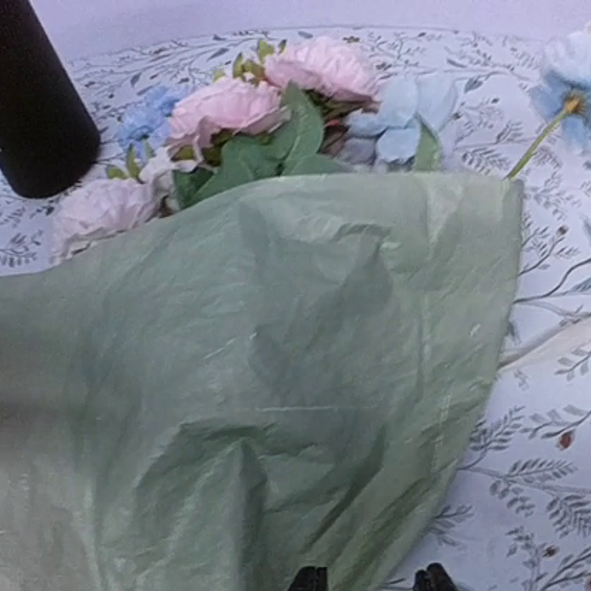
Input: distance left right from fingers to the black vase? In inches, please.
Output: left: 10.3
Input: How far left or right should I steer the arm to line up with the green leaf at <299, 135>? In inches, please.
Output: left: 1.3
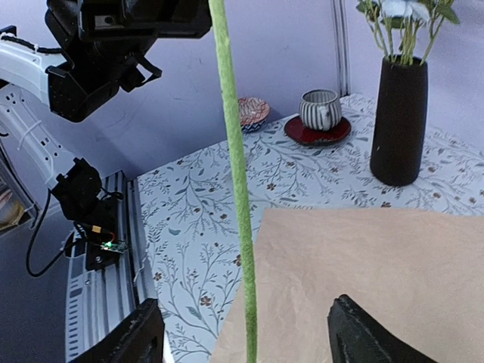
Input: distance left right from fingers to the tan paper sheet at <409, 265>? In inches, please.
Output: right: 8.7
Input: How far left or right should I steer the arm to line up with the vase? In inches, please.
Output: right: 9.4
